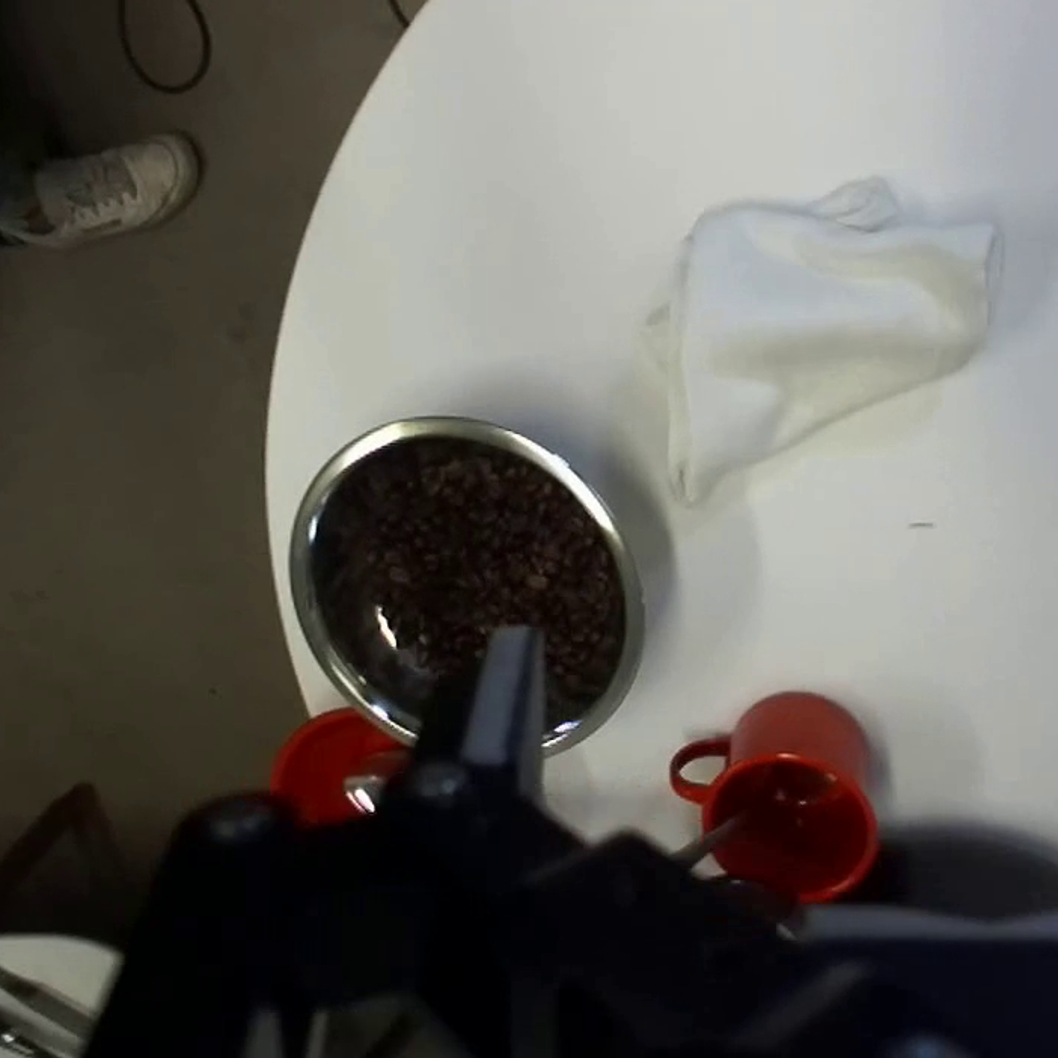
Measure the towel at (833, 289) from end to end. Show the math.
True span ≈ 15.5 cm
Edge pixels: (665, 375), (962, 224)
Span in pixels = sqrt((962 - 665)^2 + (375 - 224)^2) = 333 px
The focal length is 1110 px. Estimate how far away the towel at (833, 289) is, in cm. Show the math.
Distance from the camera = focal length * true span / span in pixels = 1110 * 15.5 / 333 = 51.7 cm
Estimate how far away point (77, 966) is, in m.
0.98
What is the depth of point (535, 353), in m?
0.62
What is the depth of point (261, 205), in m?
1.49
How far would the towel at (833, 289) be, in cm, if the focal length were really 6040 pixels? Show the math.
Distance from the camera = focal length * true span / span in pixels = 6040 * 15.5 / 333 = 281.1 cm
